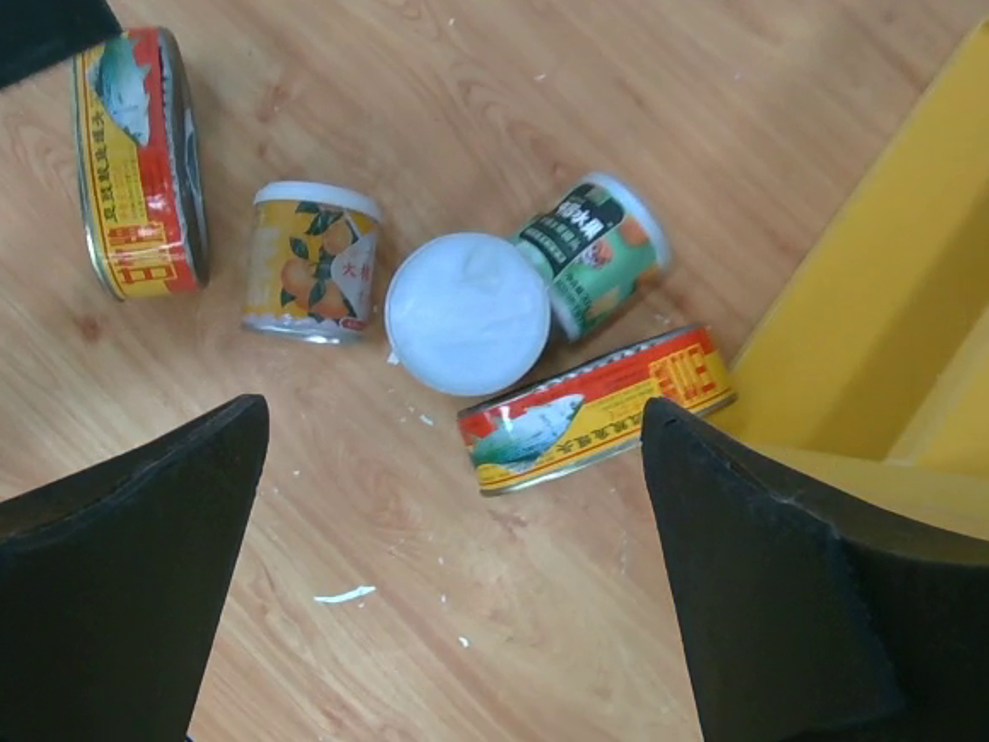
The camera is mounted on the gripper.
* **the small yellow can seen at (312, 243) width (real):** 5.9 centimeters
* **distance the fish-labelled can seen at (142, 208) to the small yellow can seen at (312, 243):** 8.3 centimeters
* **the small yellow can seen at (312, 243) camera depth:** 32.5 centimeters
